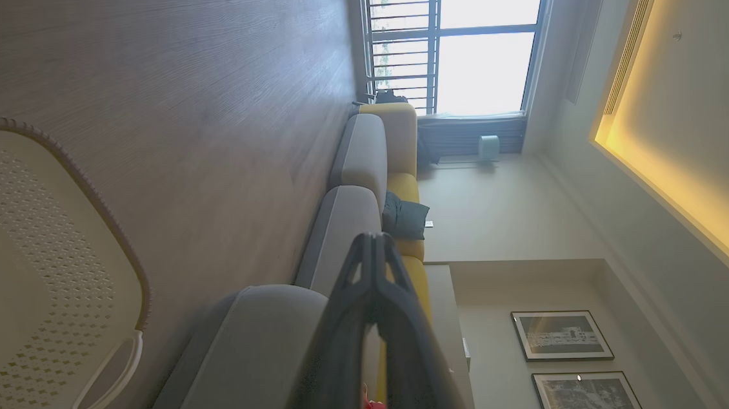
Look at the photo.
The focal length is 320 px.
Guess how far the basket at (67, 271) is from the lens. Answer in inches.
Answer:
16.5
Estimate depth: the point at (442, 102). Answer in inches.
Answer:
147.9
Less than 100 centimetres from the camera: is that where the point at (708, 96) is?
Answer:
no
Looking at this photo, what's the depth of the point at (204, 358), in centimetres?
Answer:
60.7
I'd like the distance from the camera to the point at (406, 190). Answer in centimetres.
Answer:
275.3
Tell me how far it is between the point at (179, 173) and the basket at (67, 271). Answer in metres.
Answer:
0.347
